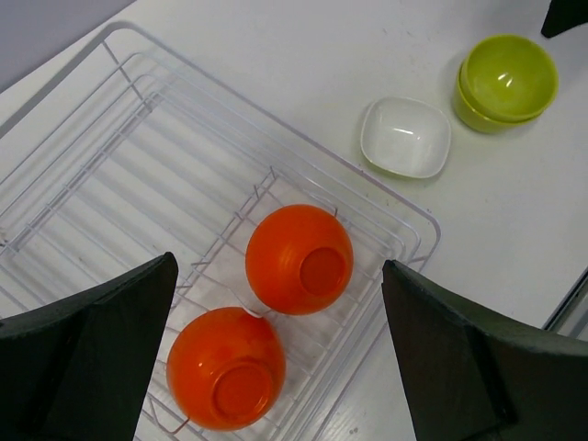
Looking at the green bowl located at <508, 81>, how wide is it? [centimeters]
11.0 cm
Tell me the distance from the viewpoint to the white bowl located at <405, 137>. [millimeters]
462 mm
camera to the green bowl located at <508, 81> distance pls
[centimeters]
45.6 cm
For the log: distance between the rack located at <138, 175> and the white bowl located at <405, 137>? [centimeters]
34.4 cm
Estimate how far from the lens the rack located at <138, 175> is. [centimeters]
45.2 cm
